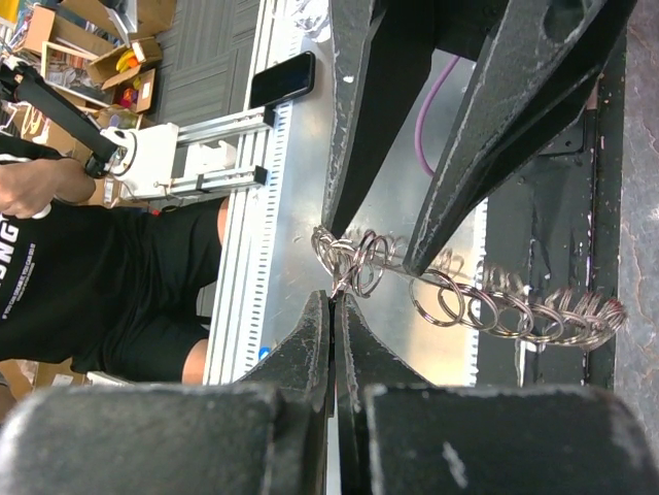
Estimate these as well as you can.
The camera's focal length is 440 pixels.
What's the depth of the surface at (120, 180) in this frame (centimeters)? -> approximately 92.0 centimeters
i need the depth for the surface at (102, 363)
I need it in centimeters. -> approximately 100.4 centimeters
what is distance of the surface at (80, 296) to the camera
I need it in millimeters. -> approximately 939 millimeters
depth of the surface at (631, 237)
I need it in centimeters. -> approximately 45.1 centimeters
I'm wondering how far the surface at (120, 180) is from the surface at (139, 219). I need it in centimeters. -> approximately 16.6 centimeters
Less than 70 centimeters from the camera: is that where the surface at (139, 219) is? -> nope
